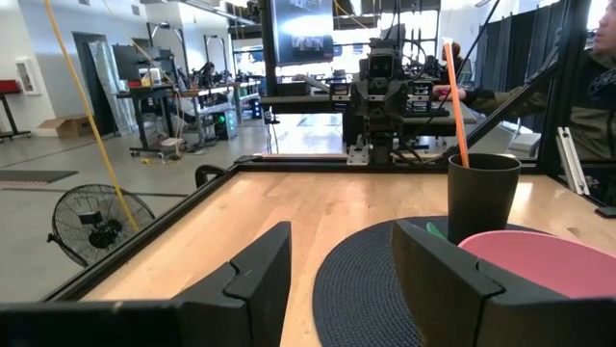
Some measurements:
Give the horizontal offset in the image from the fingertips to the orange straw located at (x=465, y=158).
7.2 in right

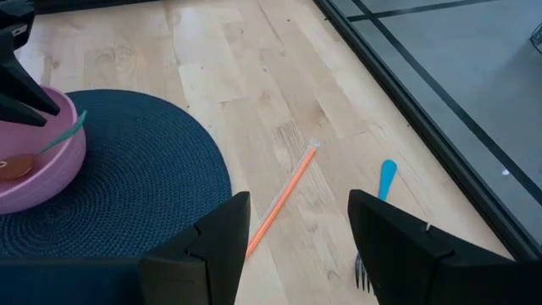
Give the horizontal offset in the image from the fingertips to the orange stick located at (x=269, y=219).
0.5 in left

